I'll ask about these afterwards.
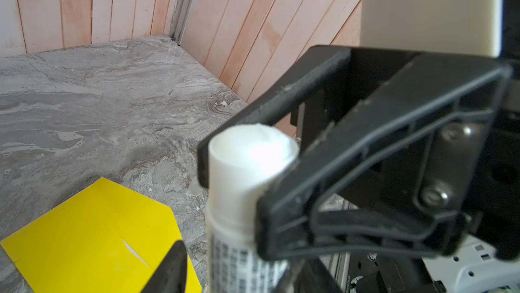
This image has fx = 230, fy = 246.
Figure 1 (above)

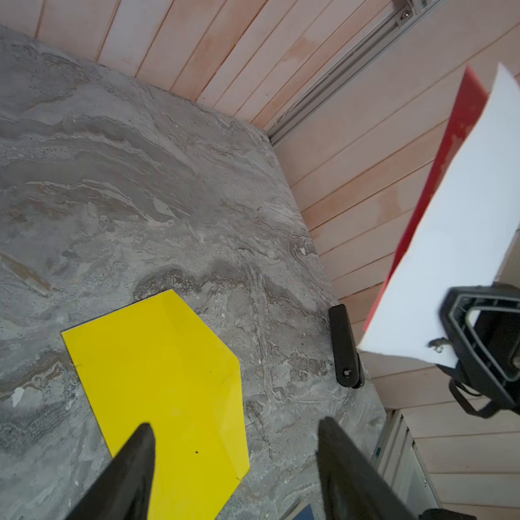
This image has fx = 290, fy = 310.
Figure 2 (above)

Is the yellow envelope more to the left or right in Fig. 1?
Left
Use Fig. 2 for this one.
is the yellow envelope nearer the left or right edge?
Left
